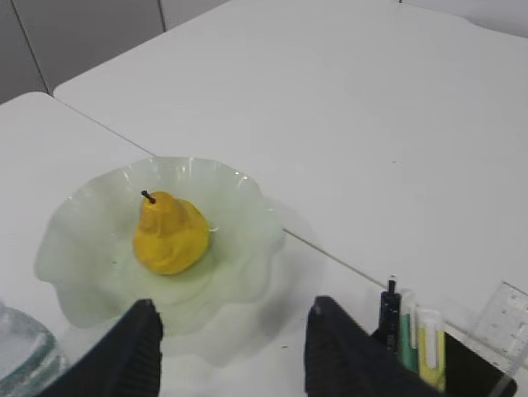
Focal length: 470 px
Measure how far the dark pen at (389, 311) sits above or below the gripper's centerline in the wrist view. -> down by 9.6 cm
Side of the dark pen at (389, 311) with respect to the end effector: left or right? -> right
Estimate the sideways and vertical offset of the yellow-green knife at (430, 349) from the gripper's line of sight. -> right by 12.2 cm, down by 11.9 cm
How should I move, left or right, to get my gripper in line with the pale green wavy plate at (61, 260)? -> left
sideways offset the yellow pear at (171, 234) vs gripper -> left by 4.8 cm
Find the depth of the dark pen at (389, 311). -> 28.0 cm
Tell me the along-axis distance from the gripper's tips to the yellow-green knife at (430, 349). -> 12.2 cm
